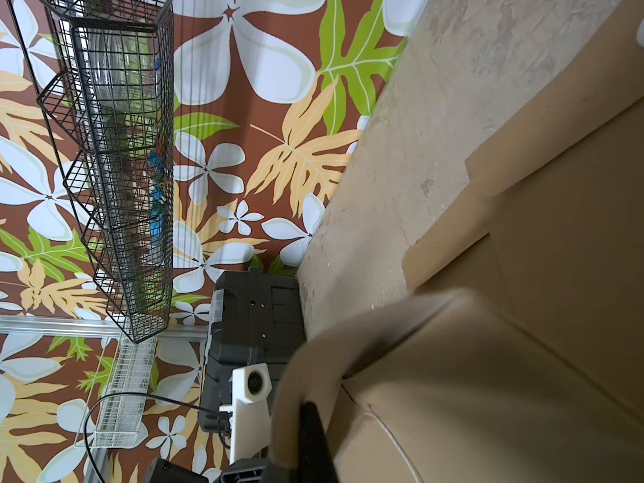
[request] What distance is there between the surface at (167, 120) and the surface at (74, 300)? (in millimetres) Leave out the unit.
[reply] 674
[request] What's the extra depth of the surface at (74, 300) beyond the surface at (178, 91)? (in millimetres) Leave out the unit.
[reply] 304
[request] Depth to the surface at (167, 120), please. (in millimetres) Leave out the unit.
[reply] 330
